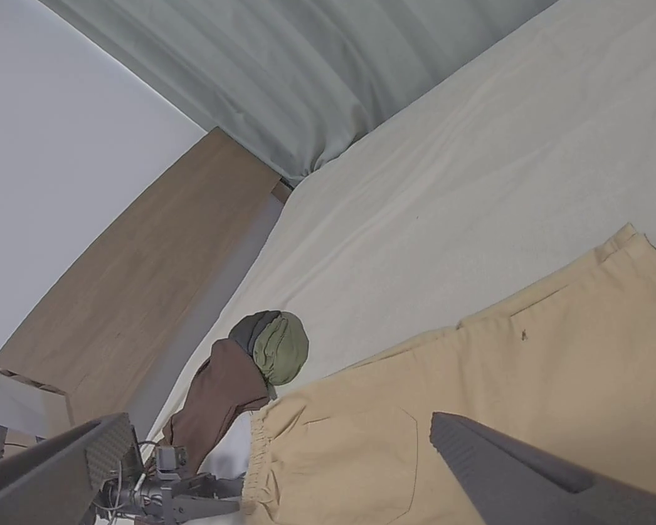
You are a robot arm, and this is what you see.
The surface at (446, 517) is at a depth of twenty-one centimetres.
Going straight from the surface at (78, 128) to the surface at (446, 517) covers one hundred fifty-one centimetres.
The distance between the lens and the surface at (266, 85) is one hundred twenty centimetres.
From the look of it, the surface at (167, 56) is one hundred fifteen centimetres from the camera.
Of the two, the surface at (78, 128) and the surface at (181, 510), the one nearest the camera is the surface at (181, 510).
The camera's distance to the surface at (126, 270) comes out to ninety-four centimetres.
